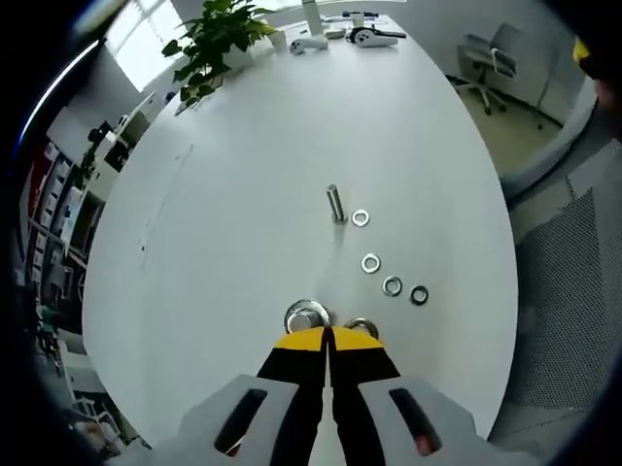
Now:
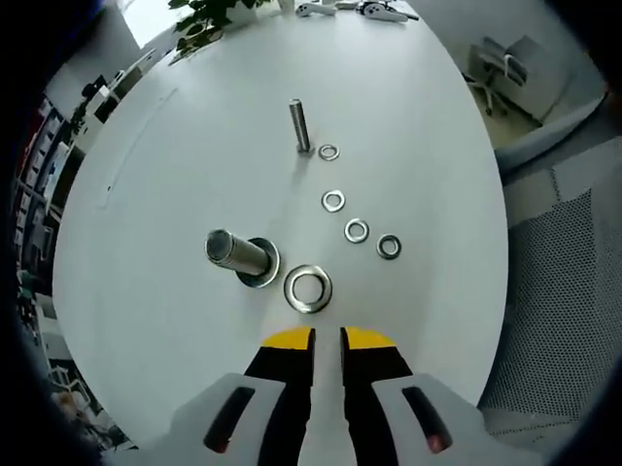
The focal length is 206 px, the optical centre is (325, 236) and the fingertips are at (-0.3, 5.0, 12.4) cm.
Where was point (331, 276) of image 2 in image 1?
[377, 326]
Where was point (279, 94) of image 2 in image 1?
[294, 146]
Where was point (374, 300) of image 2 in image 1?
[411, 339]
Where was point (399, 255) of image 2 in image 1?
[428, 300]
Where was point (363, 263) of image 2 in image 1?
[400, 311]
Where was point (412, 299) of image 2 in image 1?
[440, 333]
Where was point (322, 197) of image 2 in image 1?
[360, 262]
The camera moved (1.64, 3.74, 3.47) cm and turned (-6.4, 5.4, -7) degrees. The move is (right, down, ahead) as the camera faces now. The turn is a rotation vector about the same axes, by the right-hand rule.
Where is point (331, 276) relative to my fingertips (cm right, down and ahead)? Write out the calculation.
Same point in image 1: (377, 326)
Lens distortion: too large to triangulate
Estimated depth ~ 15.1 cm
Right of the camera = (x - centre x) * depth / focal length = (331 - 325) * 15.1 / 206 = 0.4 cm
Down from the camera = (y - centre y) * depth / focal length = (276 - 236) * 15.1 / 206 = 2.9 cm
Offset = (right, down, depth) - fingertips = (0.4, 2.9, 15.1) - (-0.3, 5.0, 12.4) = (0.7, -2.1, 2.7) cm
Is that point where the fingertips would close? no
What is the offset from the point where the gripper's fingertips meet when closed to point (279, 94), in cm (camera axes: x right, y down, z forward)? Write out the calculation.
Same point in image 1: (294, 146)
Lens distortion: too large to triangulate
Estimated depth ~ 21.4 cm
Right of the camera ~ -6.0 cm
Down from the camera ~ -18.3 cm
Offset = (right, down, depth) - fingertips = (-6.0, -18.3, 21.4) - (-0.3, 5.0, 12.4) = (-5.7, -23.3, 9.0) cm
Is that point where the fingertips would close? no
